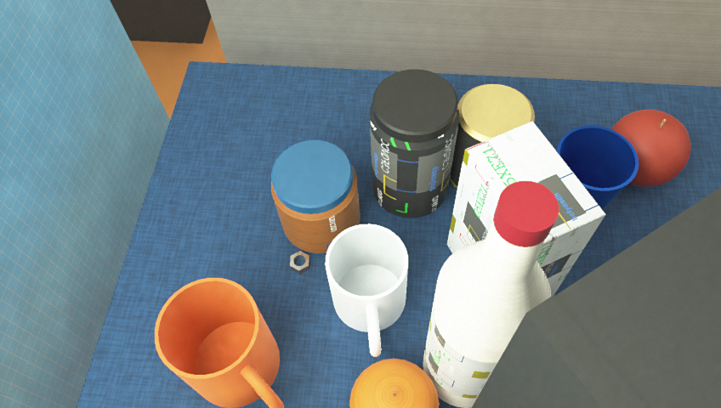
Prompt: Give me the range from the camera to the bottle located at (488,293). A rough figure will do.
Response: 36 cm

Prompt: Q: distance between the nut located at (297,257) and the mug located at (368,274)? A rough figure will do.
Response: 8 cm

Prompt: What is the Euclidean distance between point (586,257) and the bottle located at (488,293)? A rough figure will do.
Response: 30 cm

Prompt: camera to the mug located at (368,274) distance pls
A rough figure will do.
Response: 61 cm

